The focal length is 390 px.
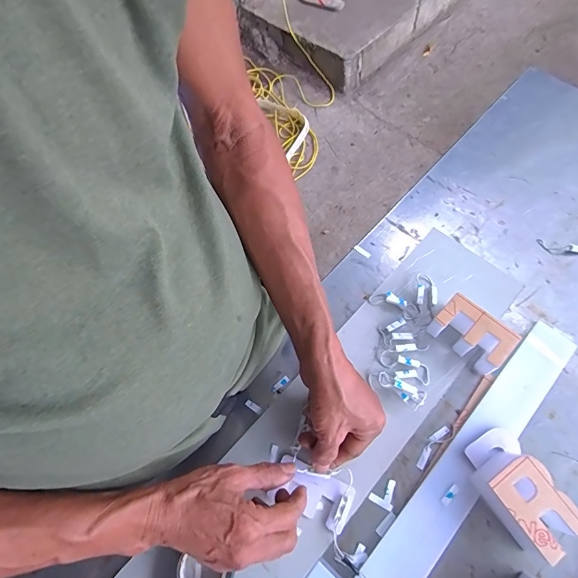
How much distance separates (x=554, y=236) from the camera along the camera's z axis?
0.533 m

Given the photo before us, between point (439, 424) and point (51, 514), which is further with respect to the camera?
point (439, 424)

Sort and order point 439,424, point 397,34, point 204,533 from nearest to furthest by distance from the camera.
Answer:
point 204,533, point 439,424, point 397,34

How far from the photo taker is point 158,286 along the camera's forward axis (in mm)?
248

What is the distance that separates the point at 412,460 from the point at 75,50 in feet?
1.469

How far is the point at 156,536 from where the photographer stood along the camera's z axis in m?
0.322

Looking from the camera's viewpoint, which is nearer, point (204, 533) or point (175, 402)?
point (175, 402)

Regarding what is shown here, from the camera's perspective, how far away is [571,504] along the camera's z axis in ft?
1.195

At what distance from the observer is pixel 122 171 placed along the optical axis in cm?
22.1

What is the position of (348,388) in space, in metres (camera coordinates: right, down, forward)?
(0.055, 0.092, 0.360)

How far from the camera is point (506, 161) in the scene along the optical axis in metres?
0.589

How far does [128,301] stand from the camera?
0.246 metres

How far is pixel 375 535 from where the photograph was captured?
1.298 ft

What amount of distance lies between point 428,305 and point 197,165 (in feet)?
1.116

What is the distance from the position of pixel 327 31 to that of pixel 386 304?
1582 mm

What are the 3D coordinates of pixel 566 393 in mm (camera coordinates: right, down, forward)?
(320, 120, 448)

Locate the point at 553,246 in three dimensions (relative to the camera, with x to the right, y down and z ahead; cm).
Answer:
(35.9, -5.8, 52.7)

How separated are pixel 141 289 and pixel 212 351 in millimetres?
74

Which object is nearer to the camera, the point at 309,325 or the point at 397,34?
the point at 309,325

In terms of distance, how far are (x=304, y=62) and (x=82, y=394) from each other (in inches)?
71.88

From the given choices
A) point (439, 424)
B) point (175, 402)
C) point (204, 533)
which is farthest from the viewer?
point (439, 424)

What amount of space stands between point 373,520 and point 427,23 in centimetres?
221.0

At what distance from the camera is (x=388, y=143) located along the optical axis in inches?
64.80
